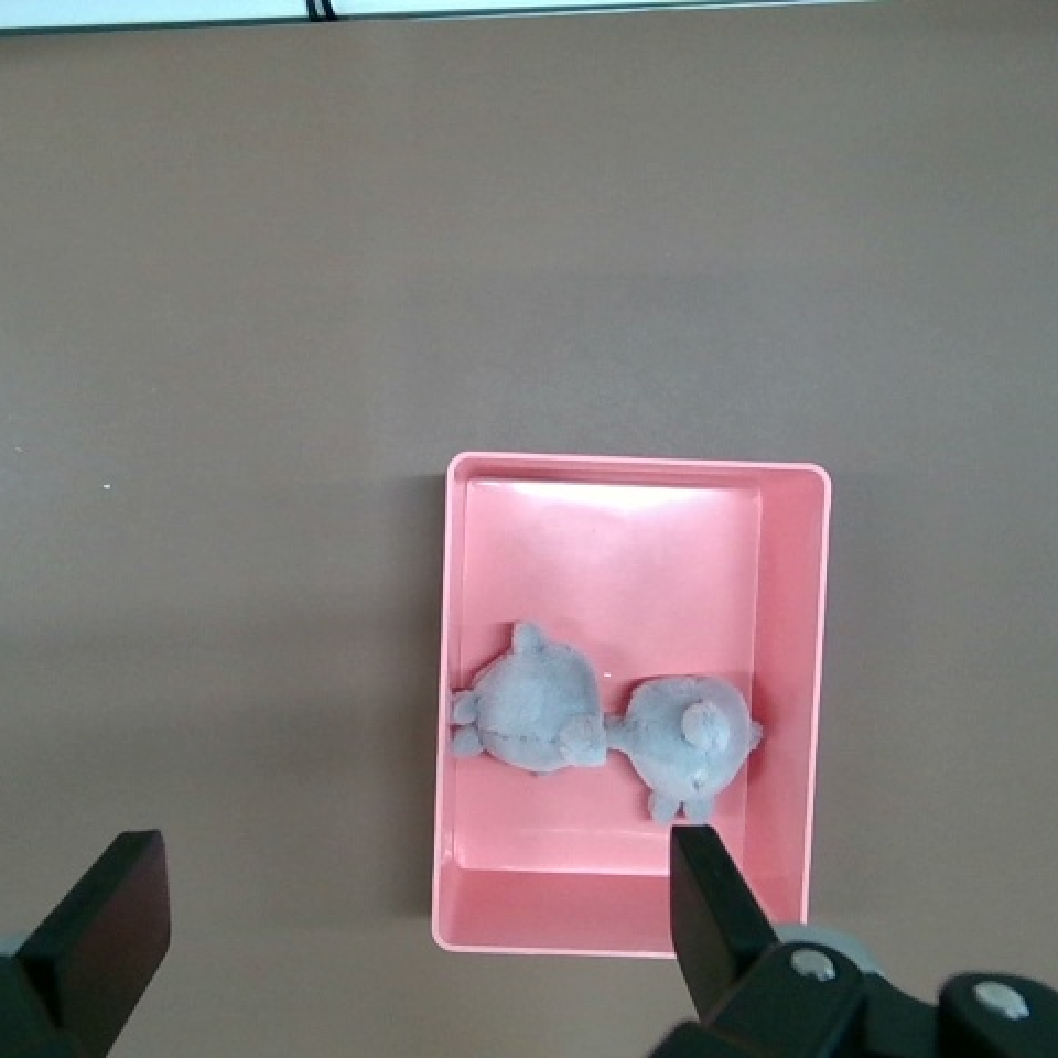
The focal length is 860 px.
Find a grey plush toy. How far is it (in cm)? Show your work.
Pixel: (530, 715)
Edges: (529, 624), (529, 768)
Size in the image = 768 - 624 = 144 px
Actual size ≈ 9.7 cm
Distance = focal length × actual size / size in the image = 860 × 9.7 / 144 = 57.9 cm
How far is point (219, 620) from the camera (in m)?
0.637
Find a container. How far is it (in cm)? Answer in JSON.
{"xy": [673, 567], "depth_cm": 63.3}
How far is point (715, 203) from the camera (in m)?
0.621
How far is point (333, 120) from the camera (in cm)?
62.1
